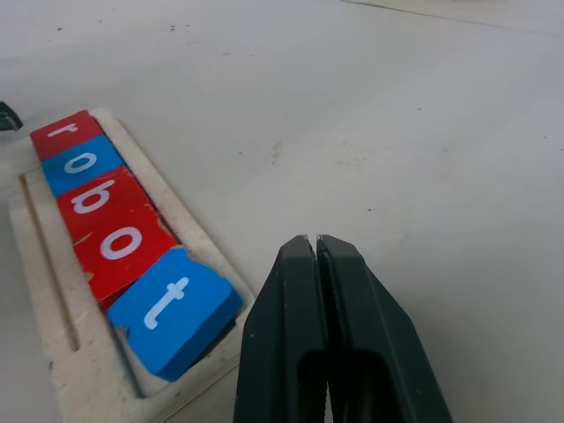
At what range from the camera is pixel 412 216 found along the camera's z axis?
5.03 inches

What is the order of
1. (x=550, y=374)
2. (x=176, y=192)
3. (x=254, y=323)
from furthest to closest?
1. (x=176, y=192)
2. (x=550, y=374)
3. (x=254, y=323)

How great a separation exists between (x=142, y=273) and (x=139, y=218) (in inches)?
1.02

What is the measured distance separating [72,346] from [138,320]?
0.027 metres

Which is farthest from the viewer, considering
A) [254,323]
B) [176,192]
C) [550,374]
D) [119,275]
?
[176,192]

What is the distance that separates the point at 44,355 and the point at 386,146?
0.493 ft

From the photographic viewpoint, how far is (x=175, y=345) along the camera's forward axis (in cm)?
9.5

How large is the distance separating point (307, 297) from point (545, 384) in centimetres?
7.0

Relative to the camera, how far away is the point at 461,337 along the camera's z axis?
0.096m

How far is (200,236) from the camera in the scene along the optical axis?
12.8 cm

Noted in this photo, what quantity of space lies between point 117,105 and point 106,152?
0.057 meters

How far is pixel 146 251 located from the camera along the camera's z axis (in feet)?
0.390

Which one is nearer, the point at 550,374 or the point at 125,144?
the point at 550,374

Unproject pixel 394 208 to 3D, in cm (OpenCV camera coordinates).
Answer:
(4.4, -0.1, 13.1)

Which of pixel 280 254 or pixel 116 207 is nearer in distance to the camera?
pixel 280 254

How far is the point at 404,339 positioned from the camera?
0.205 ft

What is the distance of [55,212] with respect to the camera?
0.468ft

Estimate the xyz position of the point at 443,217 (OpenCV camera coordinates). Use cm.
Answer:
(6.0, 0.2, 12.6)

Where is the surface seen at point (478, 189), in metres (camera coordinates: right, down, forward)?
(0.077, -0.008, 0.133)

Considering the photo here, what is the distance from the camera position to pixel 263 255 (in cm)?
12.2

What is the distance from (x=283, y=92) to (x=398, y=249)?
0.384 feet

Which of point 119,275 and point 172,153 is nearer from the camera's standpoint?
point 119,275

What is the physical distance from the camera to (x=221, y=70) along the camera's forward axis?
0.220m
